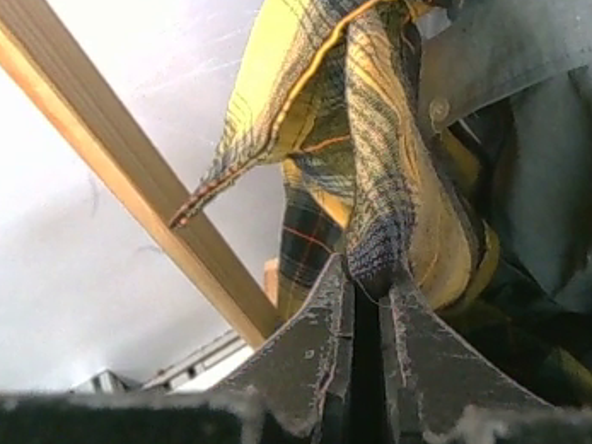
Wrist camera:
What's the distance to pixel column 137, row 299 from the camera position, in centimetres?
It's about 71.6 cm away.
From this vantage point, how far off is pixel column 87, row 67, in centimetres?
Roughly 37.1 cm.
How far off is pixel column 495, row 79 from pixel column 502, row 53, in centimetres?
1.1 cm
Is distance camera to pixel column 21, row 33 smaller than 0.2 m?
nope
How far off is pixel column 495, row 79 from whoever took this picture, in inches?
Roughly 10.8 in.
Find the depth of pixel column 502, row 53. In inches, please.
That's 10.6 in.
